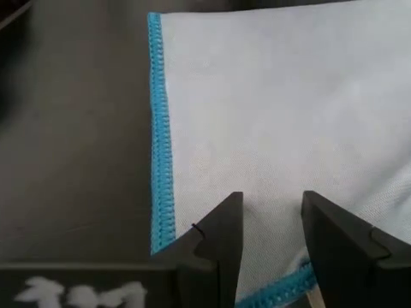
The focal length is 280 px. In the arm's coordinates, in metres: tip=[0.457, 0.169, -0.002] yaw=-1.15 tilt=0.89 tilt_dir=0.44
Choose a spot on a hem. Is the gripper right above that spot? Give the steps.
Hem: at (160, 129)
Going straight down, the gripper lands at: (269, 206)
Error right in the picture: about -0.047 m
Error up in the picture: about 0.034 m
Picture right, in the arm's axes = (cos(yaw), sin(yaw)) = (cos(-1.15), sin(-1.15)) = (0.408, -0.913)
Picture up, in the arm's axes = (-sin(yaw), cos(yaw)) = (0.913, 0.408)
Move = error right * picture right + error up * picture up = -0.047 * (0.408, -0.913) + 0.034 * (0.913, 0.408) = (0.012, 0.057) m
Goal = tip + move = (0.457, 0.169) + (0.012, 0.057) = (0.469, 0.226) m
Distance to move = sqrt(0.012^2 + 0.057^2) = 0.058 m
Lined up (within 0.02 m)? 0.058 >= 0.02, so no
